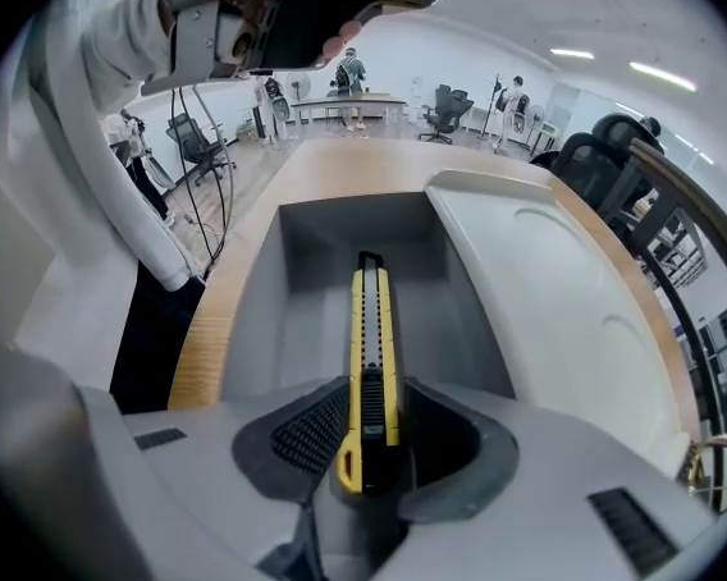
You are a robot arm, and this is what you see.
<question>How far off is the yellow utility knife at pixel (370, 335) from whoever took this picture?</question>
<answer>0.118 meters</answer>
<question>What's the depth to the surface at (280, 181)?</question>
<answer>0.300 meters</answer>
<question>Report the depth value at the surface at (206, 320).</question>
<answer>0.151 meters</answer>
<question>i need the depth for the surface at (319, 460)</question>
<answer>0.075 meters</answer>
